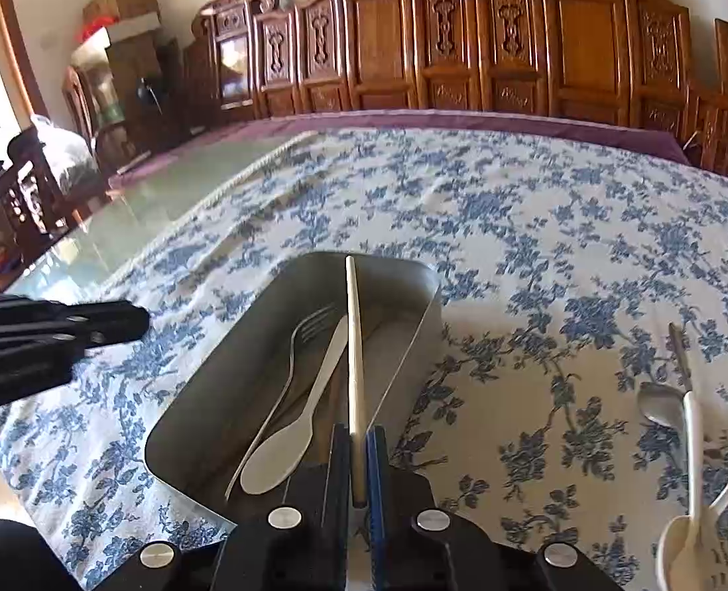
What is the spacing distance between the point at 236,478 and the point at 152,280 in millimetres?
318

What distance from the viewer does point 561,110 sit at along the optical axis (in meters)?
1.090

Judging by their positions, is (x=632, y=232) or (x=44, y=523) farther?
(x=632, y=232)

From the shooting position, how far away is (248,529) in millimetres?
66

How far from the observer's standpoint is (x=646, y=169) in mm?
507

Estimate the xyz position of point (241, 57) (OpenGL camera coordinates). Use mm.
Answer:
(-536, 1078, -1548)

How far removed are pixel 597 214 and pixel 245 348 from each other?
402 mm

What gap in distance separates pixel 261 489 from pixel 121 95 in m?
2.013

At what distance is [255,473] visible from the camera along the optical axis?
21.9 centimetres

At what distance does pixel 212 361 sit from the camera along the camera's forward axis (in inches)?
9.83

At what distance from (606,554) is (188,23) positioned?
2.316m

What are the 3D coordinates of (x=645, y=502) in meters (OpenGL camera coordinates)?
(0.165, -0.114, -0.172)

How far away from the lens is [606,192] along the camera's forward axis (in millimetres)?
454

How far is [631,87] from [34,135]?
1869 millimetres

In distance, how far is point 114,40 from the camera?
4.498 ft

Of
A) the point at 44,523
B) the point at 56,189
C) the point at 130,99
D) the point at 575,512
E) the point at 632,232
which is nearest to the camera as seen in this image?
the point at 575,512

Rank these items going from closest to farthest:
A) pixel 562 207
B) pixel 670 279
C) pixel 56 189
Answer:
pixel 670 279, pixel 562 207, pixel 56 189

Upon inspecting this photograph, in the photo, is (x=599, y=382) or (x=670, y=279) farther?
(x=670, y=279)

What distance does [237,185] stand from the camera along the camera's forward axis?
64.6 centimetres

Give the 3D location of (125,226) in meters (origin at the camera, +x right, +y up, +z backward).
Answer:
(-0.426, 0.135, -0.640)

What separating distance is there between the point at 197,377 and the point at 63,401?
0.214 meters

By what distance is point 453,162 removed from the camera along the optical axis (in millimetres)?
571

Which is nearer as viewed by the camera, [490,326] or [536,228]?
[490,326]
